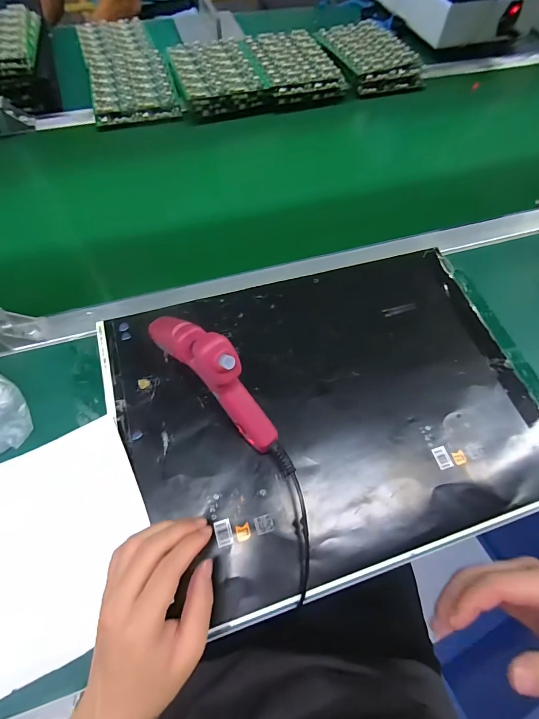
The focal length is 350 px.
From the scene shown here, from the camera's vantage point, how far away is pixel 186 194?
111.3cm

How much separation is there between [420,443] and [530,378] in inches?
7.02

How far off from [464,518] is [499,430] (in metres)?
0.116

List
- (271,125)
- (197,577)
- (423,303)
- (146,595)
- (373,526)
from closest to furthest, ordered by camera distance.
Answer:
(146,595) < (197,577) < (373,526) < (423,303) < (271,125)

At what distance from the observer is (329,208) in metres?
1.085

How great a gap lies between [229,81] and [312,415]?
62.7cm

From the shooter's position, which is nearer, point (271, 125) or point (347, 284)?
point (347, 284)

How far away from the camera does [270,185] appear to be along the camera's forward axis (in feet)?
3.689

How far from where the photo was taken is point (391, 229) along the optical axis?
1017 mm

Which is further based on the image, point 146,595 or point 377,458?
point 377,458

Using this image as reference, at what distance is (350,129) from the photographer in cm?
101.3

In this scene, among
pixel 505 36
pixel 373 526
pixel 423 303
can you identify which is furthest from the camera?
pixel 505 36

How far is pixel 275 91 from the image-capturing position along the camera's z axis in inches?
25.60

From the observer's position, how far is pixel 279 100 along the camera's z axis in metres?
0.664

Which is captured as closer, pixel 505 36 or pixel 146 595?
pixel 146 595

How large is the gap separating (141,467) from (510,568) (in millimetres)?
331

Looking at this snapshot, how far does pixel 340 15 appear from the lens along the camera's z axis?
34.74 inches

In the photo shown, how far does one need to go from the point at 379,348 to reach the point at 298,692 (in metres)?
0.380

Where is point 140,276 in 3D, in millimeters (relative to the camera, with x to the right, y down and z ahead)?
(-409, -262, 1118)

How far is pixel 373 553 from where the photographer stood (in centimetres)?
35.2

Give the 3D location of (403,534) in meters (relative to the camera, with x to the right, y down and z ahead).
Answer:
(0.136, 0.177, 0.358)

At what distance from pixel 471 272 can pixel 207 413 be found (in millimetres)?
431

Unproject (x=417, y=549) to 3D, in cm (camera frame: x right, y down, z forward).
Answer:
(15.1, 19.4, 35.9)
